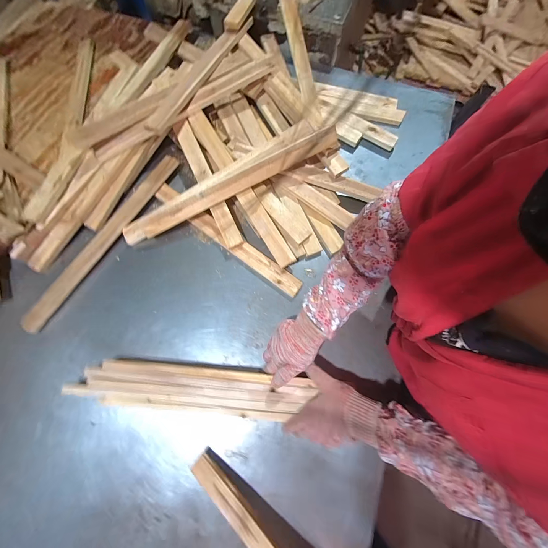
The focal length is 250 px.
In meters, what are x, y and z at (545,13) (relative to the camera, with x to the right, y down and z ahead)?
(1.733, -1.658, 1.574)

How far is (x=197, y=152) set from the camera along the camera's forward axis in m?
0.606

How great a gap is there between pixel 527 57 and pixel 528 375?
2207 millimetres

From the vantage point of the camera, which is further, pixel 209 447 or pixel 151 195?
pixel 151 195

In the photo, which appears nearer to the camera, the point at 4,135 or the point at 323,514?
the point at 323,514

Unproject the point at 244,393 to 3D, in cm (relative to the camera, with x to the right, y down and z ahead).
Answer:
(-5.6, 22.3, 46.2)

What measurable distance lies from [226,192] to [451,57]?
1761mm

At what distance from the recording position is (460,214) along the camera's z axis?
0.210 metres

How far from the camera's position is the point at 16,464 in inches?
17.77

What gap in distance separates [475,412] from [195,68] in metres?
0.852

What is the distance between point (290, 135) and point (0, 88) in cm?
88.8

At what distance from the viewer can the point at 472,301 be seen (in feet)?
0.690

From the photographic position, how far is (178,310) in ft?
1.782

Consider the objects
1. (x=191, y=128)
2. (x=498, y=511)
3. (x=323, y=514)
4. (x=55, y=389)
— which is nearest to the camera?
(x=498, y=511)

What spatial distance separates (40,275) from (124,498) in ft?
1.584

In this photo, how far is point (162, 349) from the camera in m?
0.514

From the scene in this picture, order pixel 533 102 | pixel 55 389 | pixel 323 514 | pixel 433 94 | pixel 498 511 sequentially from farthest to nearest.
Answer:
pixel 433 94 > pixel 55 389 > pixel 323 514 > pixel 498 511 > pixel 533 102

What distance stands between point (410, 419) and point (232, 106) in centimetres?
79.4

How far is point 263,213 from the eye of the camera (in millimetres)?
564

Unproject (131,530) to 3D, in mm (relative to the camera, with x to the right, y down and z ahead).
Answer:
(-248, 446, 429)

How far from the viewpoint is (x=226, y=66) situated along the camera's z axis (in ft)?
2.136

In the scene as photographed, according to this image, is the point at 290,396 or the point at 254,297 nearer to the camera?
the point at 290,396

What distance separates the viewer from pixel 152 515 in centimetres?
44.0
